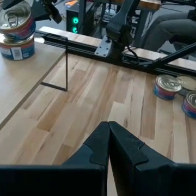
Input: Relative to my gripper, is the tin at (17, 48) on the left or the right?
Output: From what I can see, left.
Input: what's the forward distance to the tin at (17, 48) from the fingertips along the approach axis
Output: Looks like 30.5 cm.
